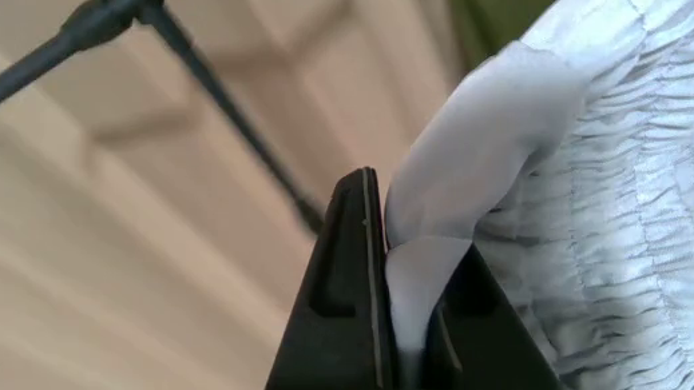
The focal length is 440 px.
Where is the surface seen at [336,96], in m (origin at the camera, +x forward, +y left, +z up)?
(0.702, 0.015, 0.156)

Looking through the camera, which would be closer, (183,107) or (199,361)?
(183,107)

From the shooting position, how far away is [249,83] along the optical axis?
628mm

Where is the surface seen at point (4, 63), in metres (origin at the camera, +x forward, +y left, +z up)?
(0.515, 0.397, 0.153)

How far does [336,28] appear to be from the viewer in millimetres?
611

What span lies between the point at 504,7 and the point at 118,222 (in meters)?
0.66

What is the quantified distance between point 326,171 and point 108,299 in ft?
1.52

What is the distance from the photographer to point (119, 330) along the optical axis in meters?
0.86

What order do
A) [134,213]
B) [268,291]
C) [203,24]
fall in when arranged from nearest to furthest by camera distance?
[203,24]
[134,213]
[268,291]

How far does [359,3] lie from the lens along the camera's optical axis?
544mm

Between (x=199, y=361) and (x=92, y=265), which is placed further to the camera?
(x=199, y=361)

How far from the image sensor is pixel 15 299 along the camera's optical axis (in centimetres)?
74.0

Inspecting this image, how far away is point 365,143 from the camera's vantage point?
77.1 cm

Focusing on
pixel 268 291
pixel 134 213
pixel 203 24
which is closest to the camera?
pixel 203 24

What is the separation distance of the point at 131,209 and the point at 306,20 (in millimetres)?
400

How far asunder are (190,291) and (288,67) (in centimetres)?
47.8

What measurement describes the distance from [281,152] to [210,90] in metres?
0.28

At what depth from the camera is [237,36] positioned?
59.6cm

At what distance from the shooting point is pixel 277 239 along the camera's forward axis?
2.745 ft

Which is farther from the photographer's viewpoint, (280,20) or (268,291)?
(268,291)

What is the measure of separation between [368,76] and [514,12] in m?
0.22

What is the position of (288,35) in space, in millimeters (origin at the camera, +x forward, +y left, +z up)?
(629, 82, 228)

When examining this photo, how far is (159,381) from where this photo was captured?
978mm
